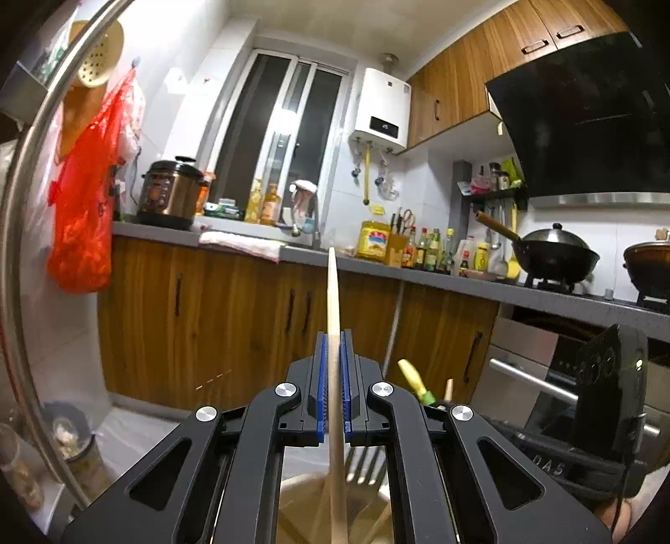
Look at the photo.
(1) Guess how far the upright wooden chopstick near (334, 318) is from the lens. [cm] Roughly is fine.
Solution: 14 centimetres.
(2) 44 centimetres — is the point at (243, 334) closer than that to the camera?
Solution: No.
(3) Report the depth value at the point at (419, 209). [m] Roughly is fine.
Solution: 1.39 metres.
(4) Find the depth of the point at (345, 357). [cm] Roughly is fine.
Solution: 10 centimetres.
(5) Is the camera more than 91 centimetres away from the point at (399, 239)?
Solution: Yes.
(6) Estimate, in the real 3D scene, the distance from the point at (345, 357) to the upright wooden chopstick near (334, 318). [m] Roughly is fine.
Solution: 0.04 metres.
